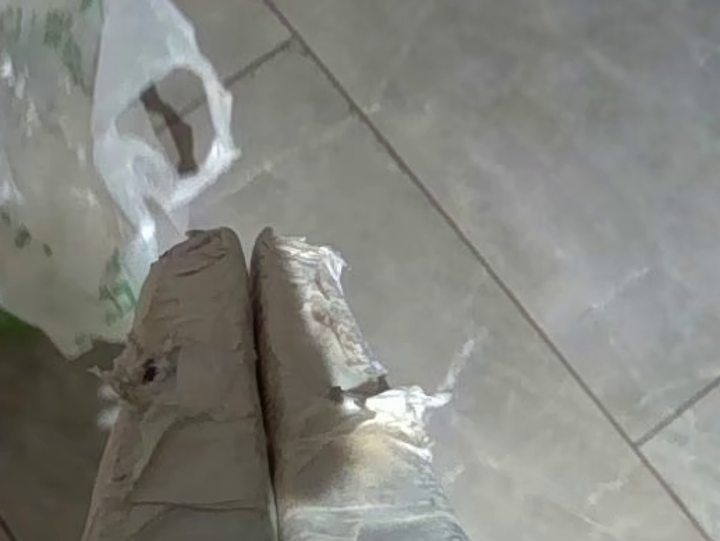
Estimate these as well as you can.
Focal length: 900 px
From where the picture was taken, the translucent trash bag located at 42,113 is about 45 cm away.
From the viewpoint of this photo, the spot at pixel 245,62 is 74 cm away.
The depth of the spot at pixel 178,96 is 73 cm.
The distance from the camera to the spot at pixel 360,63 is 76 cm.
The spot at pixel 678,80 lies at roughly 81 cm from the camera.
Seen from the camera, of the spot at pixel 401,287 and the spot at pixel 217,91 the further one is the spot at pixel 401,287.
